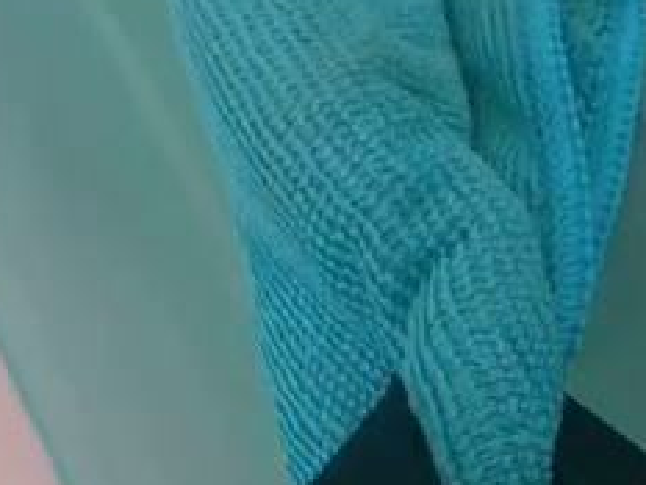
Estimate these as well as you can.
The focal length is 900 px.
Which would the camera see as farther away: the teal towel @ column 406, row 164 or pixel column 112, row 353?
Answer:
pixel column 112, row 353
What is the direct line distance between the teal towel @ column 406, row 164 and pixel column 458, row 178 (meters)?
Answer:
0.007
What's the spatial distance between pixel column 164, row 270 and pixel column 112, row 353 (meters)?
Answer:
0.022
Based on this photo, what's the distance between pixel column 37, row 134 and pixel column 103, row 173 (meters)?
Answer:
0.020
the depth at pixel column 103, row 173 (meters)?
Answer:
0.197
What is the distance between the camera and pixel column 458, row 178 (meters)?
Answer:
0.106
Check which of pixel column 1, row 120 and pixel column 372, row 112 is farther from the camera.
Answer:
pixel column 1, row 120
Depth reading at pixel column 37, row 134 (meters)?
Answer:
0.205
